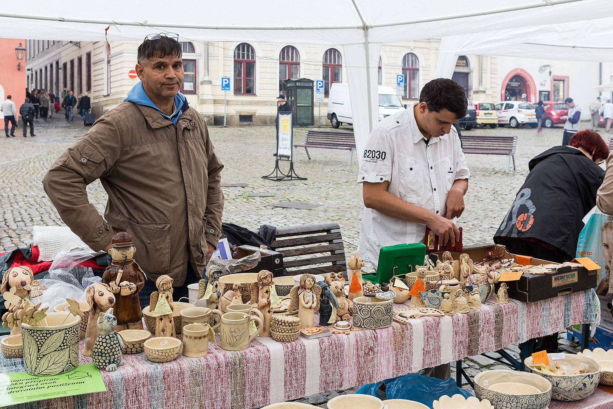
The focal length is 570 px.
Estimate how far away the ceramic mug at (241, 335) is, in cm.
169.2
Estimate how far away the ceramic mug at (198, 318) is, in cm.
177.4
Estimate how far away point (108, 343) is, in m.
1.53
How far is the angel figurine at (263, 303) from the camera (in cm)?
191.0
